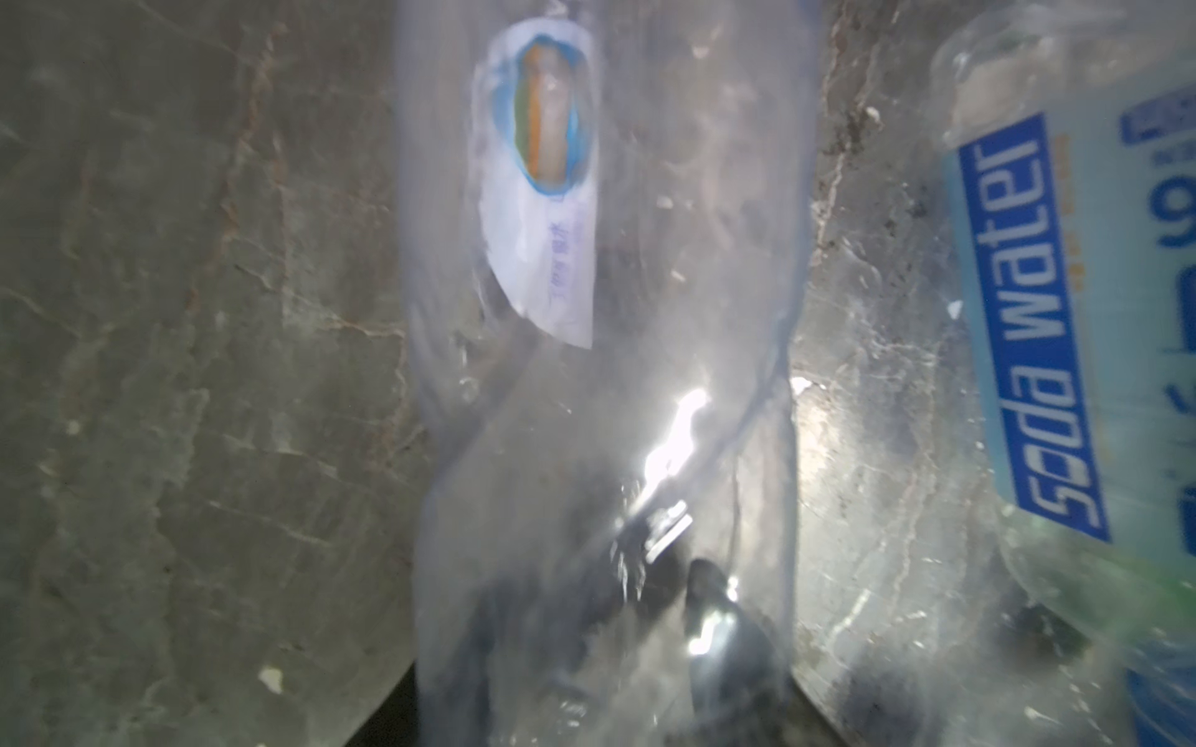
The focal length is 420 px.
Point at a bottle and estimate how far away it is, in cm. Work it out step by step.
Pixel: (604, 151)
Opposite edges: (416, 373), (787, 373)
Span in the image = 787 − 416 = 371 px
True span ≈ 8.5 cm
Depth = focal length × true span / span in the image = 420 × 8.5 / 371 = 9.6 cm
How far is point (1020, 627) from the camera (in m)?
0.11
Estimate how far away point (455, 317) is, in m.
0.09
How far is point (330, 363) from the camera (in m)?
0.09
